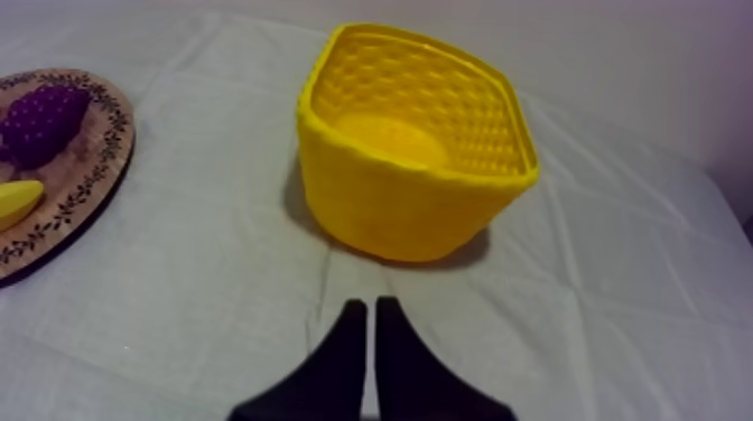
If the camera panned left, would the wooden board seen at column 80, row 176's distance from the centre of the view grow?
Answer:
No.
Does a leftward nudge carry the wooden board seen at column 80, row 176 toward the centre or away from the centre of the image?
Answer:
Away from the centre.
